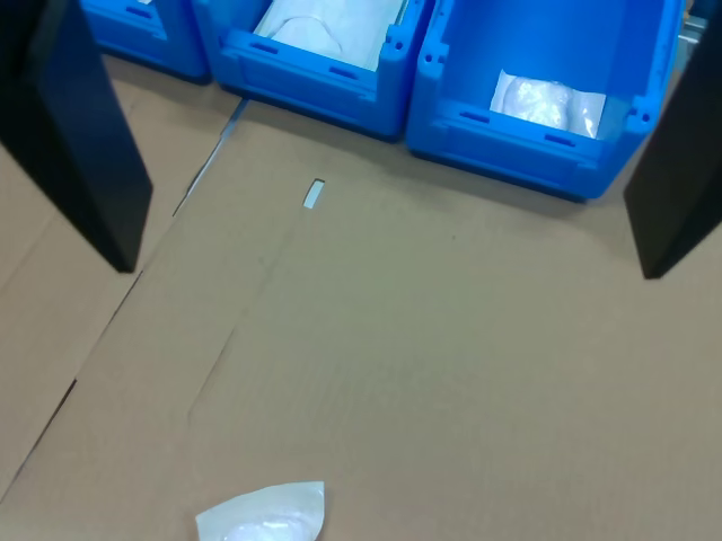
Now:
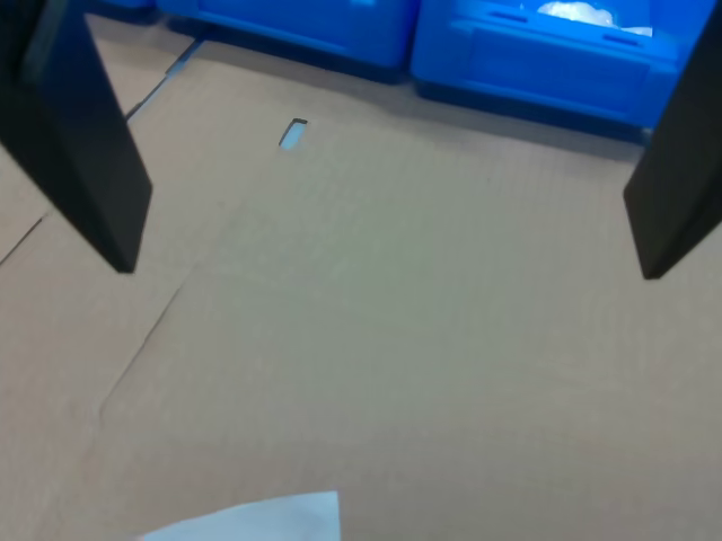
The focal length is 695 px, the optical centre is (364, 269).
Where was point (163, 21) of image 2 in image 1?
[216, 80]
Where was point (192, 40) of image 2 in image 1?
[239, 99]
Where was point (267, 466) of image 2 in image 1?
[287, 456]
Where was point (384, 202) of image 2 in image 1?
[375, 257]
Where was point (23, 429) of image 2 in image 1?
[143, 428]
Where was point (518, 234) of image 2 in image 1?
[469, 286]
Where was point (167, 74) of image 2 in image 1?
[221, 137]
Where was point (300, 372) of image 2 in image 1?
[310, 393]
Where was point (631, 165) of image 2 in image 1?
[566, 222]
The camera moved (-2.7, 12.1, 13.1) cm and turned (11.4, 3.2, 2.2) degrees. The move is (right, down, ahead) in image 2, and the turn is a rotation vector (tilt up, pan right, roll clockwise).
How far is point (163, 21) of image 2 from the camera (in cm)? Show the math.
Same point in image 1: (216, 80)
Lens distortion: small
Without the rotation = (216, 80) rotated by (-11.4, -3.2, -2.2) degrees = (176, 228)
Parallax in y = 228 - 21 = 207 px
Pixels from centre = 228 - 269 = -41 px
Depth = (focal length * move down - pixels from centre * move ahead) / parallax = (695 * 12.1 - (-41) * 13.1) / 207 = (8409.5 - (-537.1)) / 207 = 8946.6 / 207 = 43.2 cm
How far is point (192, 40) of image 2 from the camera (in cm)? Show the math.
Same point in image 1: (239, 99)
Lens distortion: small
Without the rotation = (239, 99) rotated by (-11.4, -3.2, -2.2) degrees = (199, 245)
Parallax in y = 245 - 40 = 205 px
Pixels from centre = 245 - 269 = -24 px
Depth = (focal length * move down - pixels from centre * move ahead) / parallax = (695 * 12.1 - (-24) * 13.1) / 205 = (8409.5 - (-314.4)) / 205 = 8723.9 / 205 = 42.6 cm
